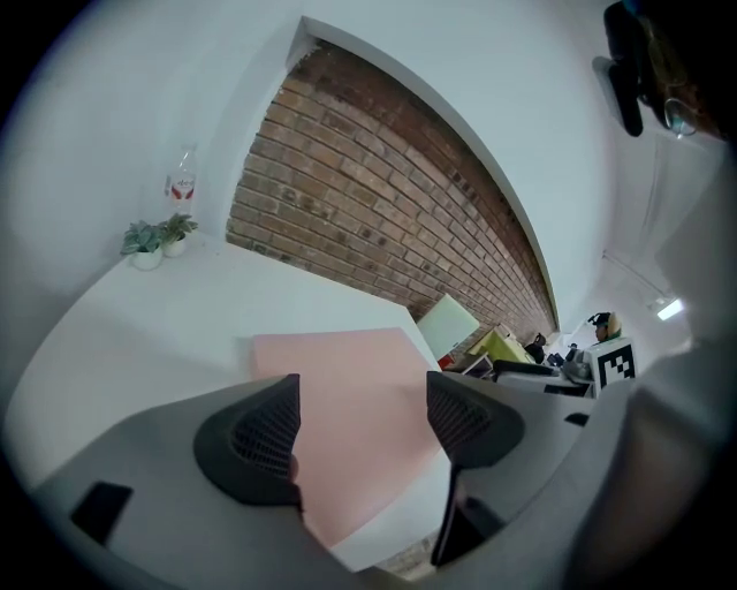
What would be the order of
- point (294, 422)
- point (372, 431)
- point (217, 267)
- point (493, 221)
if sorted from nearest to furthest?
point (294, 422), point (372, 431), point (217, 267), point (493, 221)

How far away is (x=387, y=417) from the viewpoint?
0.689 feet

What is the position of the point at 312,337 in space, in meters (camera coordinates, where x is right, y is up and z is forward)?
(-0.083, -0.067, 0.253)

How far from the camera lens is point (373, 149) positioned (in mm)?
508

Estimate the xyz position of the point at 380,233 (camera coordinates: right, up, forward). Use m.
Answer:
(0.054, 0.248, 0.702)

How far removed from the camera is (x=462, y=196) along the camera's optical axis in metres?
0.681

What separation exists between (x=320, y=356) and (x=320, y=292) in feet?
0.840

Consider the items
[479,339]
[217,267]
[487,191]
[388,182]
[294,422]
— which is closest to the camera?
[294,422]

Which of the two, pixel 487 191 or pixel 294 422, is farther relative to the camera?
pixel 487 191

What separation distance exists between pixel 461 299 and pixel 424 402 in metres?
0.996

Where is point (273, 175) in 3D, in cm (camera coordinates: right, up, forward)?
(-31.8, 39.6, 48.1)

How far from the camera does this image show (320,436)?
153mm

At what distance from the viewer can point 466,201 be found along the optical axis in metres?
0.698

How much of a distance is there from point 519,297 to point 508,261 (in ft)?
2.126

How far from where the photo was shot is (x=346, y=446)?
0.510ft

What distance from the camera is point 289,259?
0.671m

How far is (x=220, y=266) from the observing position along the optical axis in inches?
12.60

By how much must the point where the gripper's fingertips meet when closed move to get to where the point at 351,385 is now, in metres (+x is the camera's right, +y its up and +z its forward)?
(-0.030, -0.076, 0.115)

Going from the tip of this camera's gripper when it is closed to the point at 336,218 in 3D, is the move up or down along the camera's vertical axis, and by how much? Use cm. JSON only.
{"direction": "up", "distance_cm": 33.6}

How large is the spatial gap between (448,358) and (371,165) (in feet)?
3.843

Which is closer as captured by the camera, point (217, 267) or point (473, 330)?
point (217, 267)

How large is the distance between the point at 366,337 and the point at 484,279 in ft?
3.549

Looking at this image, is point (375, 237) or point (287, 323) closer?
point (287, 323)

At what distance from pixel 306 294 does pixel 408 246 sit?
0.529 meters

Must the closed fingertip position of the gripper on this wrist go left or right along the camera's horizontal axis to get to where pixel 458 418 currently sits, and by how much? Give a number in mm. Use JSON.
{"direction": "right", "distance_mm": 30}

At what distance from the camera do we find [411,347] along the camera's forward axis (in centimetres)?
37.6

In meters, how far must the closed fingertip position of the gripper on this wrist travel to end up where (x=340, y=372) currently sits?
0.144
